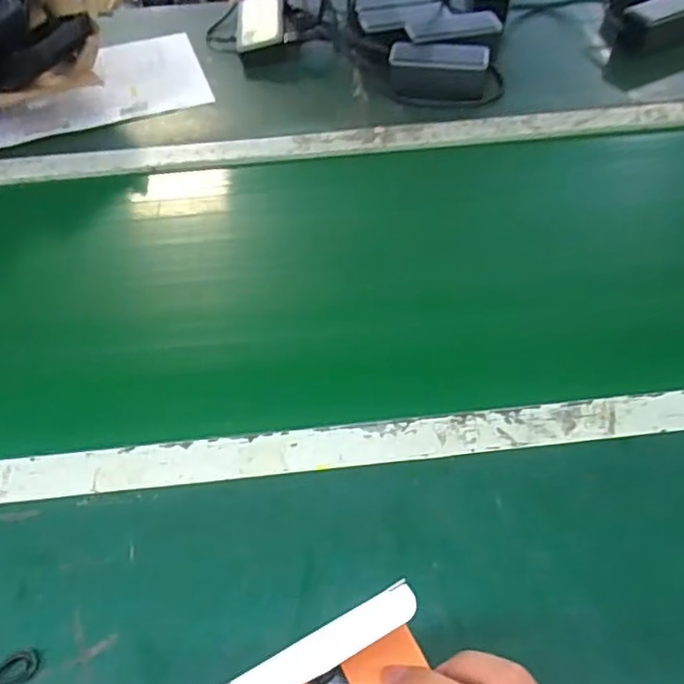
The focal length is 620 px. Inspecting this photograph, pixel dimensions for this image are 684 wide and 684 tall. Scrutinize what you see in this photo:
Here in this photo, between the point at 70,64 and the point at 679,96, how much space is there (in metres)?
0.790

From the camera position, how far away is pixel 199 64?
0.899m

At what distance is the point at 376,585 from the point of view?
44.6 centimetres

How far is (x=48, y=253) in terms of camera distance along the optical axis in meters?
0.918

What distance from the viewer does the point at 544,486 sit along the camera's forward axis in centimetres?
49.3

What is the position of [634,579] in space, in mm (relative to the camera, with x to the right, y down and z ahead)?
(213, 173, 449)

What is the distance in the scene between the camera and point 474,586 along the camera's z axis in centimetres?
44.6

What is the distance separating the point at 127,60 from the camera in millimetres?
916

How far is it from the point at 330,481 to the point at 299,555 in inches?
2.41

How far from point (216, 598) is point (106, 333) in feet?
2.175

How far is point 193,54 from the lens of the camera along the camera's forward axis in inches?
36.19

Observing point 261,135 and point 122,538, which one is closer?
point 122,538

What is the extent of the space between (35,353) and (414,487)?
729 millimetres

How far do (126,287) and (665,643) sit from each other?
84.5 cm

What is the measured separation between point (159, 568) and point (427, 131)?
604 mm

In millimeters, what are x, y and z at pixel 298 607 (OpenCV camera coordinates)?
(-31, 190, 440)

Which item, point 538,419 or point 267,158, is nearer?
point 538,419

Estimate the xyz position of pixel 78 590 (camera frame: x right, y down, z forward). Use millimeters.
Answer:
(-191, 179, 445)

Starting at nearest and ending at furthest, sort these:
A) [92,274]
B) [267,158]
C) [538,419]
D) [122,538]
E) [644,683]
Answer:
[644,683] < [122,538] < [538,419] < [267,158] < [92,274]

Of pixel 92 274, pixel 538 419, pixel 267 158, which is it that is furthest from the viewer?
pixel 92 274

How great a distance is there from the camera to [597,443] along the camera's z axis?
0.507 metres

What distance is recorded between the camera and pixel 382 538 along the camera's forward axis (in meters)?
0.467

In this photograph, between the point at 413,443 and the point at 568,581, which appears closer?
the point at 568,581
